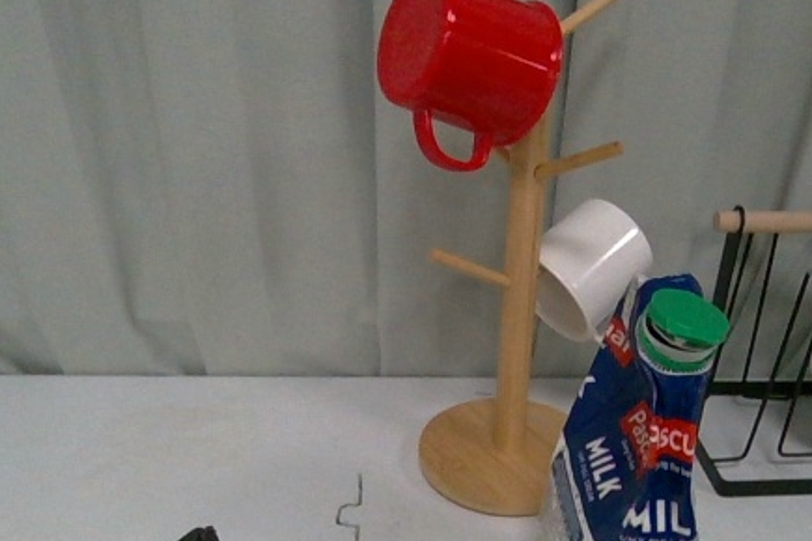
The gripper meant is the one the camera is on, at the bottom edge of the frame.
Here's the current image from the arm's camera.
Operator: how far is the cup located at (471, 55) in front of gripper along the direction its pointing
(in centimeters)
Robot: 29.6 cm
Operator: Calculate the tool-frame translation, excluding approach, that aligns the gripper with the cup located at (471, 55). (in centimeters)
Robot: right by 0.4 cm and up by 2.7 cm
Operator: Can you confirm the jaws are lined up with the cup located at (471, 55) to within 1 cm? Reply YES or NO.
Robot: NO
